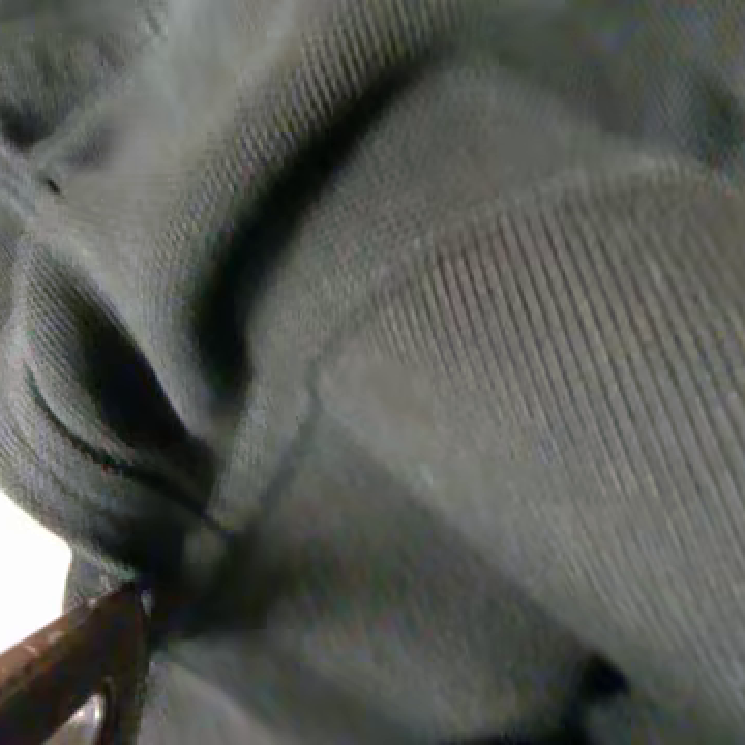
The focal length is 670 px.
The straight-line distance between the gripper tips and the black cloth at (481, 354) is 4.7 centimeters.
